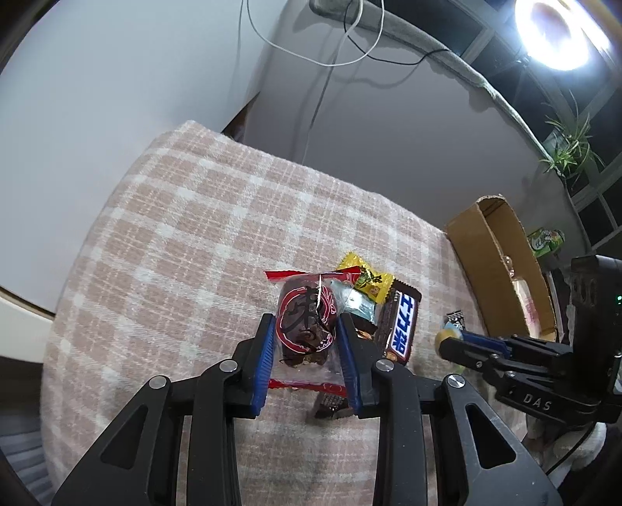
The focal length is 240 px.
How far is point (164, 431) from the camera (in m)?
0.046
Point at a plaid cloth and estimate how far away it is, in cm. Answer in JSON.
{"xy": [167, 285], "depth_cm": 14.8}
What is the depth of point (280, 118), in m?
0.577
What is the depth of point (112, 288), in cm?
13.0
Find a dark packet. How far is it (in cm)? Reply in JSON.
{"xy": [393, 336], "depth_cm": 17.0}
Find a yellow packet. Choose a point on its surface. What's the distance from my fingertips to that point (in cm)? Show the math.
Where the fingertips would meet: at (306, 321), depth ~ 13.1 cm
Yellow packet: at (374, 283), depth ~ 19.3 cm
Ahead = object depth - fingertip depth = 19.3 - 13.1 = 6.2 cm
Right of the fingertips ~ 5.7 cm
Down from the fingertips ~ -1.4 cm
Total distance = sqrt(ahead**2 + right**2 + down**2) = sqrt(6.2**2 + 5.7**2 + (-1.4)**2) = 8.5 cm
